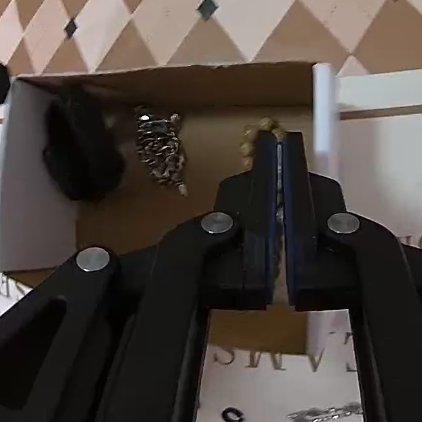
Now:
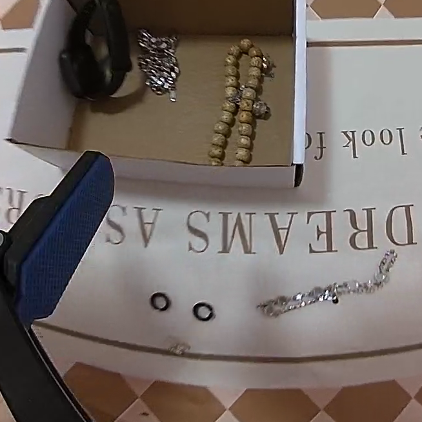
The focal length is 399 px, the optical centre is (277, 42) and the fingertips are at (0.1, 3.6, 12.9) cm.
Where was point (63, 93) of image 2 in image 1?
[57, 193]
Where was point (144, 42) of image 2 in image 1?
[140, 127]
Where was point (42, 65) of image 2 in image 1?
[22, 170]
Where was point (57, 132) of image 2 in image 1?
[61, 235]
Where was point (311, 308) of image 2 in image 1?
[346, 418]
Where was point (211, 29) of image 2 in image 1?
[222, 102]
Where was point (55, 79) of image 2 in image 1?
[44, 181]
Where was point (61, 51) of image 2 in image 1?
[44, 148]
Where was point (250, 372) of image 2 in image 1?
out of view
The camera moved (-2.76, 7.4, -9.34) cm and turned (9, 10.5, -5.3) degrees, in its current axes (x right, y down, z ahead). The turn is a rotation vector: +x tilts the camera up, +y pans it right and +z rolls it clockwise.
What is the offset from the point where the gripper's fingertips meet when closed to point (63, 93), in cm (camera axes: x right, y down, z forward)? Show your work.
Same point in image 1: (57, 193)
Lens distortion: too large to triangulate
Depth by eye ≈ 26.2 cm
Right of the camera ≈ -15.7 cm
Down from the camera ≈ 3.7 cm
Offset = (right, down, depth) − fingertips = (-15.7, 3.7, 26.2) − (0.1, 3.6, 12.9) = (-15.8, 0.1, 13.3) cm
Between the fingers? no
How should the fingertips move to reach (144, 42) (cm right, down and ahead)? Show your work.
Same point in image 1: (140, 127)
Lens distortion: noticeable, but triangulation still works here
With the camera's turn undone = (140, 127) rotated by (-9, -10.5, 5.3) degrees = (31, 188)
Shift in y = 188 − 42 = 146 px
Pixels from centre = 188 − 42 = 146 px
Depth = (focal length × move down − pixels from centre × move ahead) ÷ shift = (399 × 7.4 − 146 × (-9.34)) ÷ 146 = (2952.6 − (-1363.64)) ÷ 146 = 4316.24 ÷ 146 = 29.6 cm
Right of the camera ≈ -10.2 cm
Down from the camera ≈ 0.0 cm
Offset = (right, down, depth) − fingertips = (-10.2, 0.0, 29.6) − (0.1, 3.6, 12.9) = (-10.3, -3.6, 16.7) cm
Between the fingers? no
